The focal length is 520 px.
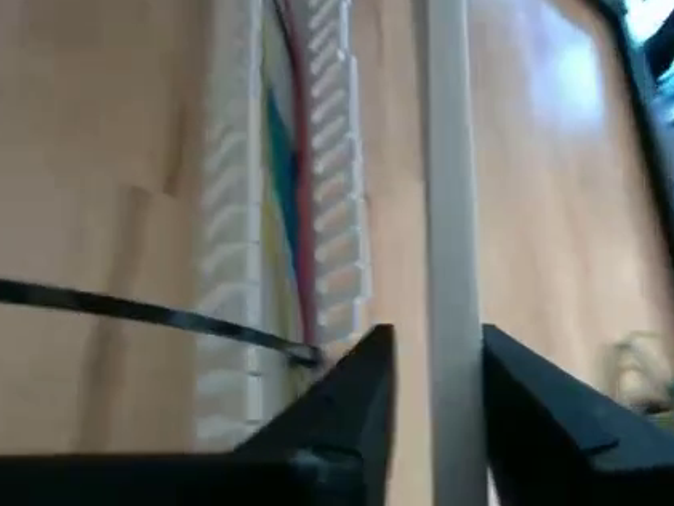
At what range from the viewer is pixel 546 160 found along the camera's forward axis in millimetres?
401

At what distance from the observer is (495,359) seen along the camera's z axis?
86mm

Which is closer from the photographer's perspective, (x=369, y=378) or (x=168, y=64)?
(x=369, y=378)

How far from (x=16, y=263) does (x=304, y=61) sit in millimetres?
169

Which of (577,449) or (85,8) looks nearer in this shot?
(577,449)

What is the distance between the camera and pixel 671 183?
51.1 cm

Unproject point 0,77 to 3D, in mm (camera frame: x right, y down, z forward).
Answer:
(-114, -60, 189)

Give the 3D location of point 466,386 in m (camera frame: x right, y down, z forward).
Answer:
(0.022, 0.023, 0.085)

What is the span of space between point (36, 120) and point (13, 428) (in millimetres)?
103

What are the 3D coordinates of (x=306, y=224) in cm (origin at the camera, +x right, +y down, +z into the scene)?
(-1.3, -1.3, 24.3)

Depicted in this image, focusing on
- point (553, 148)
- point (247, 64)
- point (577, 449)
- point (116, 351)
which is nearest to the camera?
point (577, 449)

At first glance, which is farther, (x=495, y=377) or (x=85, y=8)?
(x=85, y=8)

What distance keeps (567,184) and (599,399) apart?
382mm

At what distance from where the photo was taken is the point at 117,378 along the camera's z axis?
0.18 metres

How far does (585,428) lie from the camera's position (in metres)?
0.06

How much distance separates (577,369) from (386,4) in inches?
10.82

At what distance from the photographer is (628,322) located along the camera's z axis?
1.316 ft

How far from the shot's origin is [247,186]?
0.23 meters

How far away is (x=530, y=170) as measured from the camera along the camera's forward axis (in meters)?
0.38

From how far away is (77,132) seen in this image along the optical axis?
0.650 ft

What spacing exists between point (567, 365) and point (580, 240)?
0.367ft

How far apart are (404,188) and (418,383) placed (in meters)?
0.11

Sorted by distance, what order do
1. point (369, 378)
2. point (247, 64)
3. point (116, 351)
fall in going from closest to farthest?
point (369, 378), point (116, 351), point (247, 64)
